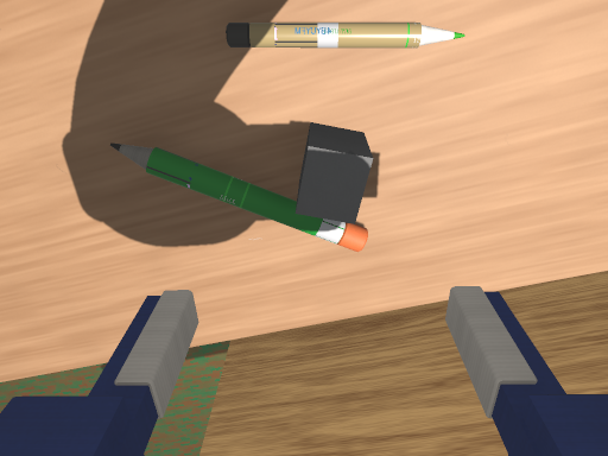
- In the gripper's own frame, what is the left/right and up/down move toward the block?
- In the plane at right angles to the fingers, the tool must move to align with the block by 0.6 cm to the right and 1.8 cm up.
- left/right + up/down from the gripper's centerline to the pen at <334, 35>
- The sideways and vertical offset from the gripper's axis to the pen at <334, 35> is 0.6 cm to the right and 6.9 cm up.
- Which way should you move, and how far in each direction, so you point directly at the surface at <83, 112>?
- To face the surface at <83, 112> head-on, the hand should translate 11.6 cm to the left and 3.4 cm up.
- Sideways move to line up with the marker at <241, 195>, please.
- The lateral move that lines the hand up with the marker at <241, 195> is 3.8 cm to the left.
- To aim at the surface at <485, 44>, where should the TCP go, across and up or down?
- The end effector points straight at the surface at <485, 44> after shifting 7.2 cm to the right and 6.5 cm up.
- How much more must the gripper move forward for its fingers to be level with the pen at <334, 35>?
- The forward offset of the pen at <334, 35> from the gripper's fingertips along the gripper's pointing direction is 9.1 cm.
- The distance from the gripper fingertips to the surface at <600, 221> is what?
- The surface at <600, 221> sits 18.4 cm from the gripper's fingertips.
